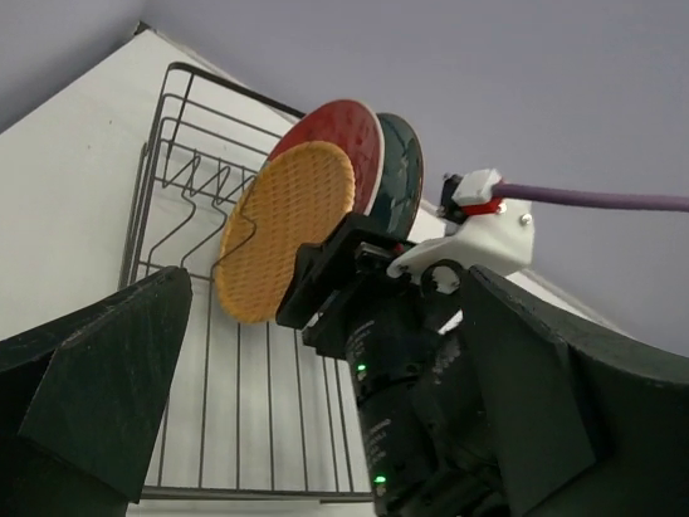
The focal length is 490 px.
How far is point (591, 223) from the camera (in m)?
0.82
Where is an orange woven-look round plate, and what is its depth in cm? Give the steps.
Position in the image: (299, 196)
Endpoints: (222, 304), (337, 147)
Size in pixels = sqrt((337 - 222)**2 + (304 - 147)**2) = 195 px
Real size ~ 18.0 cm
Distance from the camera = focal length * real size / size in pixels = 490 * 18.0 / 195 = 45.2 cm
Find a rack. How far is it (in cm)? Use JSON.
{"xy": [260, 416], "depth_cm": 43.5}
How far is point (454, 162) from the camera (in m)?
0.79
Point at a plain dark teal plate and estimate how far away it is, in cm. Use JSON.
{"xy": [397, 199], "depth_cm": 43.0}
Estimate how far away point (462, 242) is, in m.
0.25
